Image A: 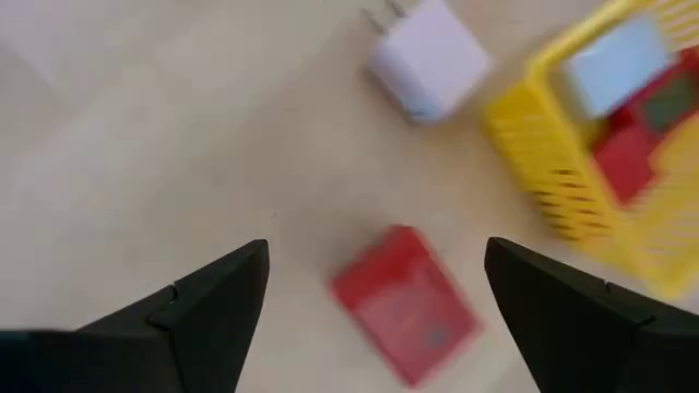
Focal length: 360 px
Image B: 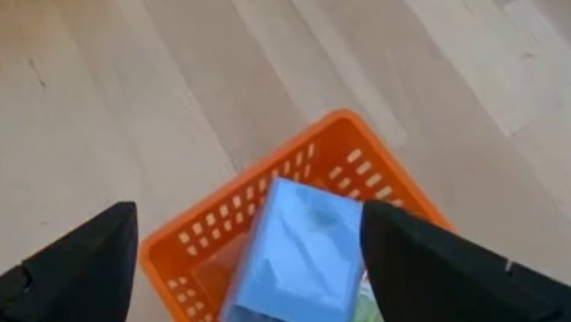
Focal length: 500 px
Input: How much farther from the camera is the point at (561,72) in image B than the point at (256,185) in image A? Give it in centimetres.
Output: 14.5 centimetres
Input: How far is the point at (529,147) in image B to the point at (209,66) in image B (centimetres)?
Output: 18.2 centimetres
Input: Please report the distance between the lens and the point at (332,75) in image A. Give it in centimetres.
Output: 17.1 centimetres
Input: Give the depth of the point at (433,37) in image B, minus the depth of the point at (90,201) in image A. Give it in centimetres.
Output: 15.5 centimetres
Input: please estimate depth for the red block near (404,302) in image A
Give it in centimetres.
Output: 15.3 centimetres
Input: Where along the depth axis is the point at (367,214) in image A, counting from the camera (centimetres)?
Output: 17.4 centimetres
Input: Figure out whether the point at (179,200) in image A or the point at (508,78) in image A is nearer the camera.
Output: The point at (179,200) in image A
